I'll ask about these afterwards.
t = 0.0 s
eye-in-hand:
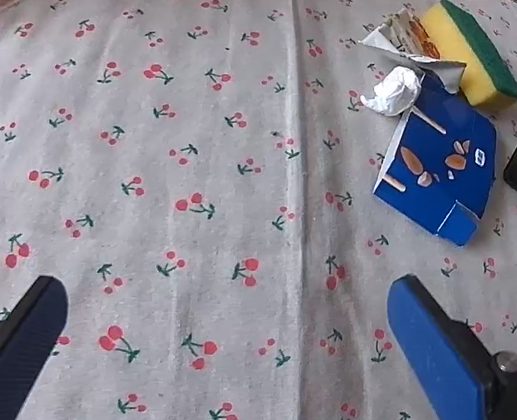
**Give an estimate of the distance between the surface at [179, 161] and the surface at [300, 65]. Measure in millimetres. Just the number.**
103

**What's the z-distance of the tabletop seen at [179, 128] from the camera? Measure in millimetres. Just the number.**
203

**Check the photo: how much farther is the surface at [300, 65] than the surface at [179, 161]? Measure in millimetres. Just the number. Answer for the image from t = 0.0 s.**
39

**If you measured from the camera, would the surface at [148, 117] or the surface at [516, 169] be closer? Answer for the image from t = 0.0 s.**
surface at [148, 117]

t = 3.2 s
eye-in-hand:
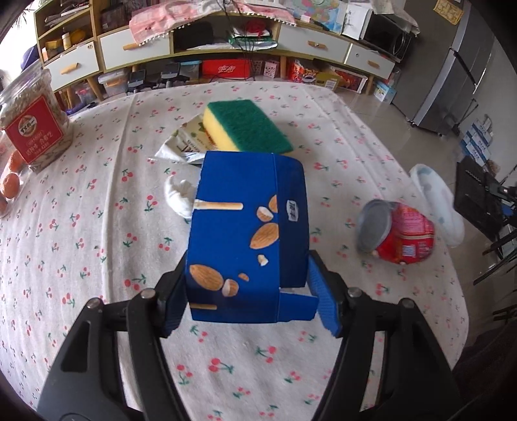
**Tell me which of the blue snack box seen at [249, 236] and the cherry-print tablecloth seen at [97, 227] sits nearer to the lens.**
blue snack box

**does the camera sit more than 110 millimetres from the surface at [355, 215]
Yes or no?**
yes

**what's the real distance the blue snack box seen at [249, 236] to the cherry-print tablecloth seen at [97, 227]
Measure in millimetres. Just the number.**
145

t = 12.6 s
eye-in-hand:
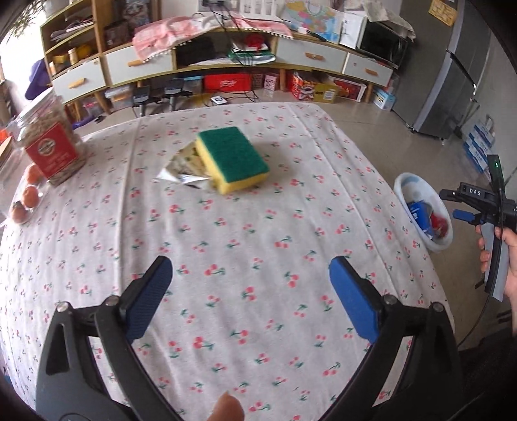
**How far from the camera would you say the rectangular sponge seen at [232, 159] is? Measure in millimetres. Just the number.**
222

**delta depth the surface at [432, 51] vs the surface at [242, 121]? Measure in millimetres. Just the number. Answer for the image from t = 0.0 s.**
50

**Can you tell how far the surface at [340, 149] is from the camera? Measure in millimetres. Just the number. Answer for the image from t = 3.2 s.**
237

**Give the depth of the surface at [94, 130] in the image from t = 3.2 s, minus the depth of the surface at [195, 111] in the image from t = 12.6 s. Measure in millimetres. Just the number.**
-130

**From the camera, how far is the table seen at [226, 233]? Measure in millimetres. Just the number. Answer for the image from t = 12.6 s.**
211

